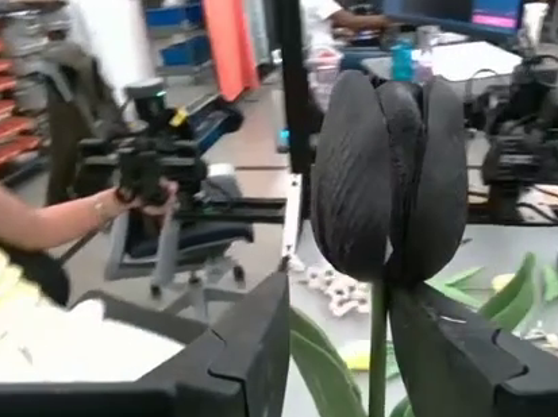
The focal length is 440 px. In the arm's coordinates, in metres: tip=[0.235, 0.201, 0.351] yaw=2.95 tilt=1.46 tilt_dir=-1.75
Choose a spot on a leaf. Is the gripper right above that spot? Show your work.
Leaf: pixel (324, 375)
Where the gripper would land: (341, 291)
Offset right in the image ≈ -0.007 m
Offset up in the image ≈ 0.000 m
Image right, in the arm's axes = (cos(yaw), sin(yaw)) = (cos(2.95), sin(2.95)) = (-0.982, 0.190)
Image up, in the arm's axes = (-sin(yaw), cos(yaw)) = (-0.190, -0.982)
Move = offset right × image right + offset up × image up = -0.007 × (-0.982, 0.190) + 0.000 × (-0.190, -0.982) = (0.007, -0.001) m
New position = tip + move = (0.235, 0.201) + (0.007, -0.001) = (0.242, 0.200) m
Length of the move = √(0.007² + (-0.001)²) = 0.007 m
Lined up (within 0.02 m)? 0.007 < 0.02, so yes
